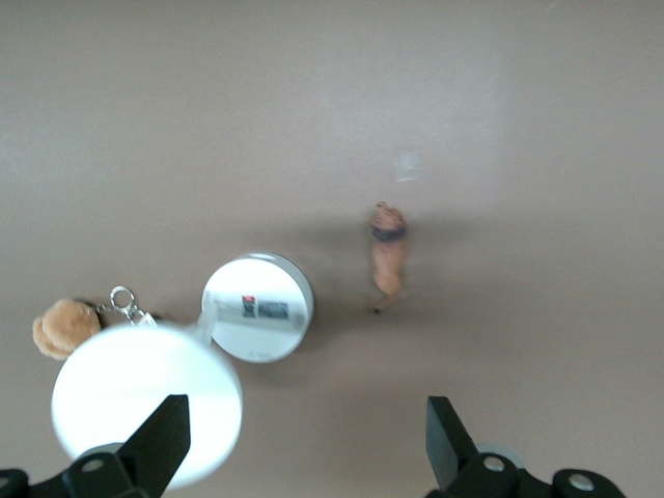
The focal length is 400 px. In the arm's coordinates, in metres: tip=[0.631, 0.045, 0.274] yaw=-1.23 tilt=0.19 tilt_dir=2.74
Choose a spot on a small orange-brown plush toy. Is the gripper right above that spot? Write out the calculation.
Small orange-brown plush toy: pixel (63, 327)
Spot straight below the gripper: (360, 250)
Error right in the picture ≈ -0.337 m
Error up in the picture ≈ -0.082 m
Picture right, in the arm's axes = (cos(yaw), sin(yaw)) = (cos(-1.23), sin(-1.23)) = (0.334, -0.942)
Picture up, in the arm's axes = (-sin(yaw), cos(yaw)) = (0.942, 0.334)
Move = error right × picture right + error up × picture up = -0.337 × (0.334, -0.942) + (-0.082) × (0.942, 0.334) = (-0.190, 0.290) m
Target = tip + move = (0.631, 0.045) + (-0.190, 0.290) = (0.441, 0.335) m
Length of the move = √((-0.190)² + 0.290²) = 0.347 m
Lined up (within 0.02 m)? 0.347 ≥ 0.02, so no
